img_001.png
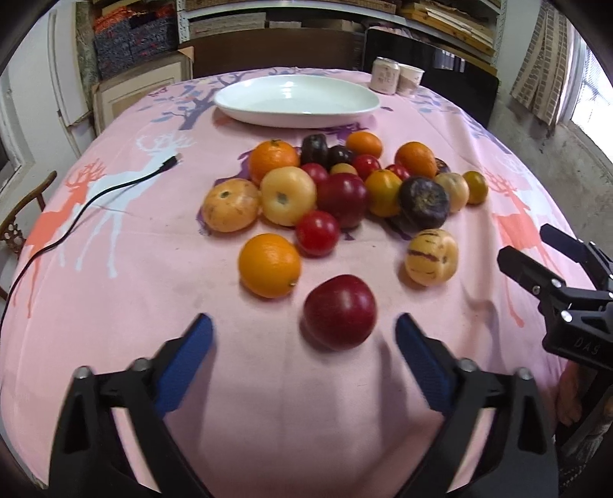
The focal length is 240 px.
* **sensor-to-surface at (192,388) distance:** 10 cm
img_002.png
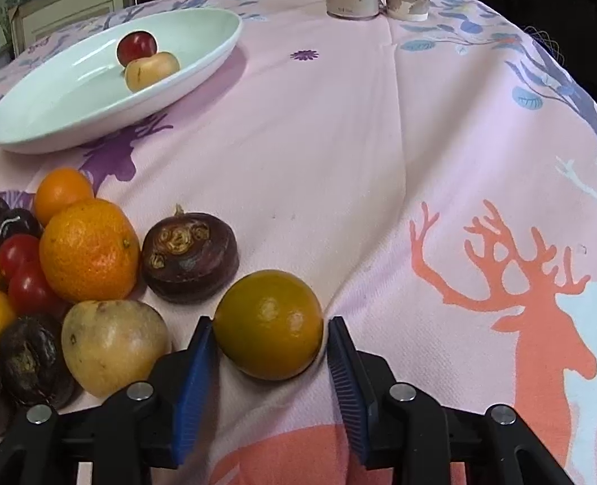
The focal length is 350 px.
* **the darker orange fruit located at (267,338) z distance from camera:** 10 cm
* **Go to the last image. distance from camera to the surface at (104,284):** 12 cm
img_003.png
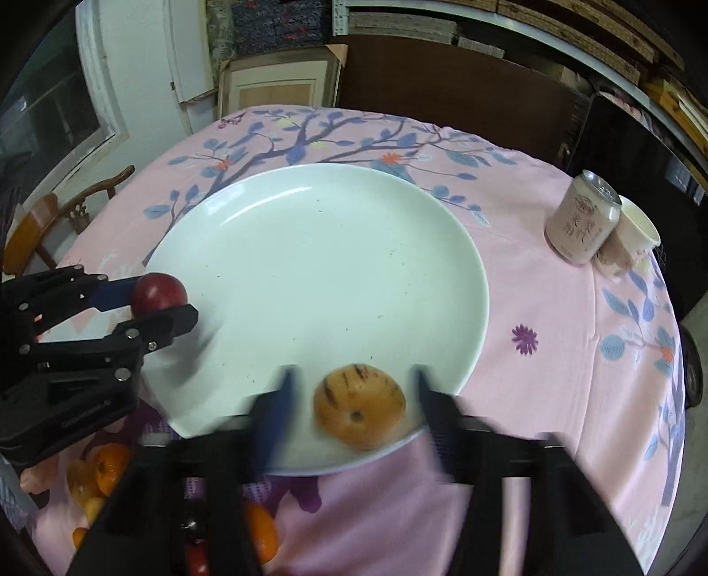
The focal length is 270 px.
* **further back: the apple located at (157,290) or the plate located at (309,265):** the plate
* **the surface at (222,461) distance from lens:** 6 cm
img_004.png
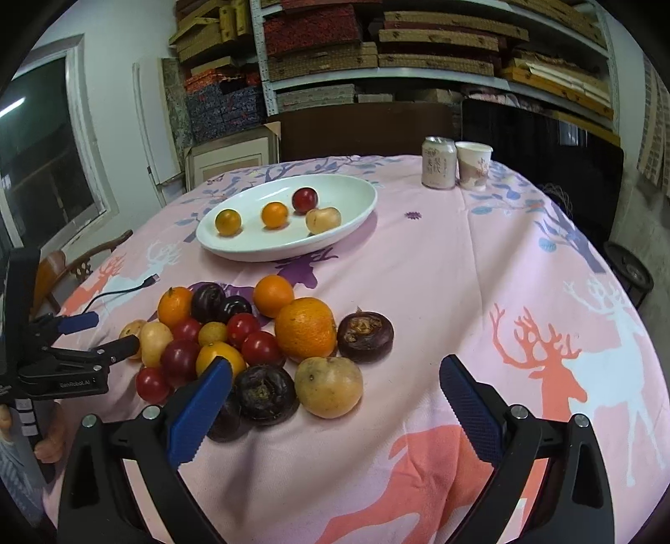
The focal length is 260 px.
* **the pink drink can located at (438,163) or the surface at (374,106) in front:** the pink drink can located at (438,163)
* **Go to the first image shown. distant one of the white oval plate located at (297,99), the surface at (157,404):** the white oval plate located at (297,99)
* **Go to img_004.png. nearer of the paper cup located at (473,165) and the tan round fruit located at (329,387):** the tan round fruit
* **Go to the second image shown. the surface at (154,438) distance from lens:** 6 cm
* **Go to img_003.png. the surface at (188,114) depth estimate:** 89 cm
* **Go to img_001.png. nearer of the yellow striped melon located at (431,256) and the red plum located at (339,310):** the red plum
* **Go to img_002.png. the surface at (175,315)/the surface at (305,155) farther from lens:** the surface at (305,155)
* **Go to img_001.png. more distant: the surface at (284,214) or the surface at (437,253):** the surface at (284,214)
